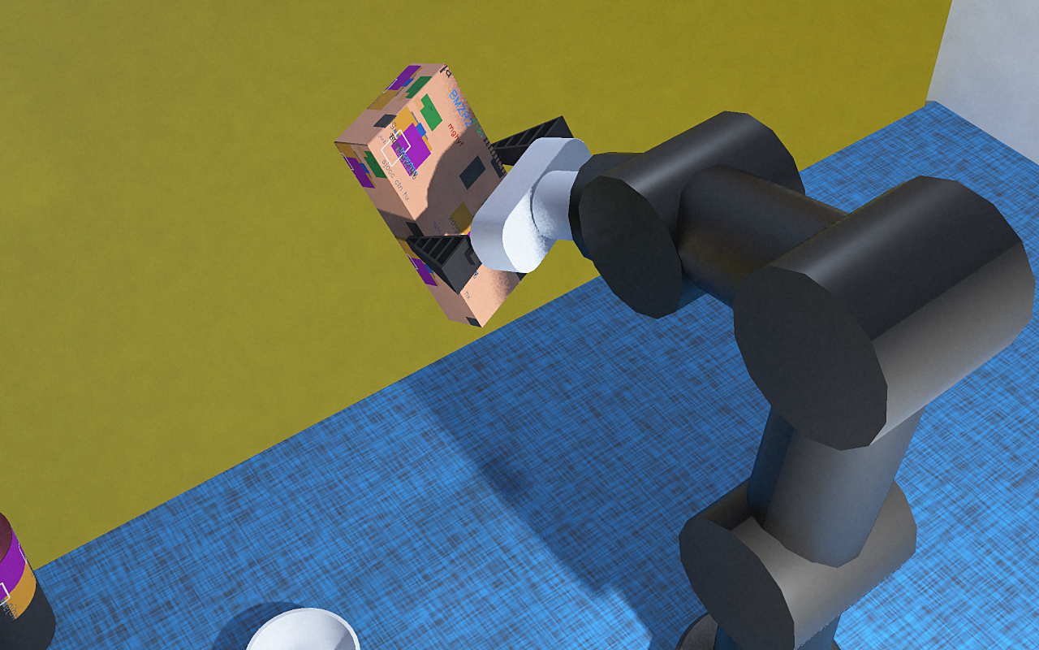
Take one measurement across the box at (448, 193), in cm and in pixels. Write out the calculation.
Actual span ≈ 9.7 cm
Edge pixels: (391, 231), (499, 161)
Span in the image = √((499 − 391)² + (231 − 161)²) = 129 px
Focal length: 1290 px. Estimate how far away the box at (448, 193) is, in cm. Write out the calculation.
Depth = focal length × actual span ÷ span in the image = 1290 × 9.7 ÷ 129 = 97.0 cm
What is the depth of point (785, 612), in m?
0.722
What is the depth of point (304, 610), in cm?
95.0
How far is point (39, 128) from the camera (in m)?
2.551
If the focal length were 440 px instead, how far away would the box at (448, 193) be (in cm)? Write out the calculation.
Depth = focal length × actual span ÷ span in the image = 440 × 9.7 ÷ 129 = 33.1 cm
